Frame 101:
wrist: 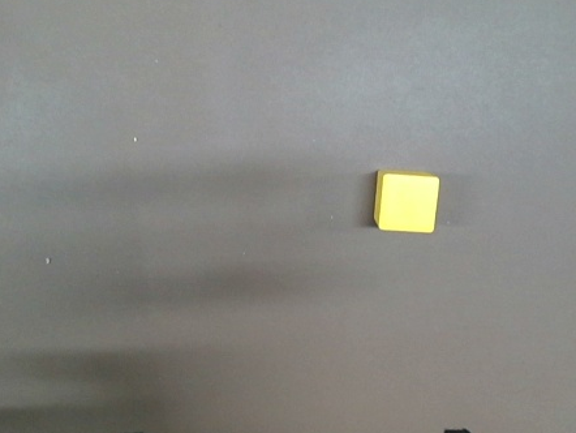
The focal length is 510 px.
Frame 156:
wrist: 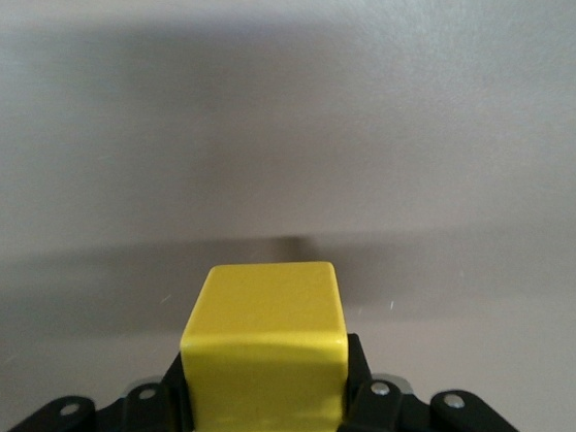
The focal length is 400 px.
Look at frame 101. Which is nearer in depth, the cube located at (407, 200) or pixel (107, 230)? the cube located at (407, 200)
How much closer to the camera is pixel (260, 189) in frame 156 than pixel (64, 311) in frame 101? 0.352 m
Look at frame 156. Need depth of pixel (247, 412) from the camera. approximately 0.121 m
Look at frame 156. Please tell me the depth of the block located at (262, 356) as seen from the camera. approximately 0.115 m
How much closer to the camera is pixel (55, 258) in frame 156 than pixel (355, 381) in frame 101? 0.324 m
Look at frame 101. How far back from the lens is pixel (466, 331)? approximately 0.497 m
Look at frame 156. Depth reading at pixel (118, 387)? approximately 0.223 m
